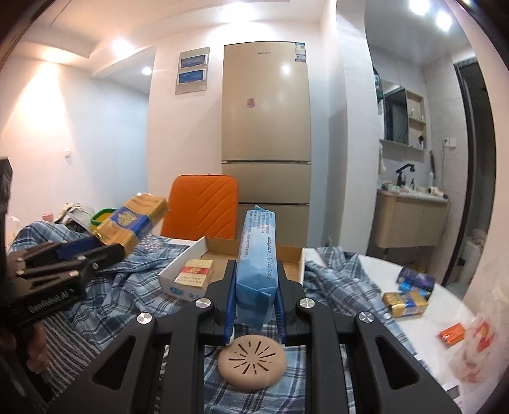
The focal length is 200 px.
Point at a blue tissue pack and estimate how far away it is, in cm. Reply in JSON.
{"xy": [257, 283], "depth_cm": 8.9}
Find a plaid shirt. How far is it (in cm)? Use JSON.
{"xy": [128, 289], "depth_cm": 27.2}
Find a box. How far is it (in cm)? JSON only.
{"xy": [219, 250], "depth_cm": 45.6}
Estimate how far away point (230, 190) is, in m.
0.702
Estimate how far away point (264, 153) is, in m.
1.055
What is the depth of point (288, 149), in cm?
103.7
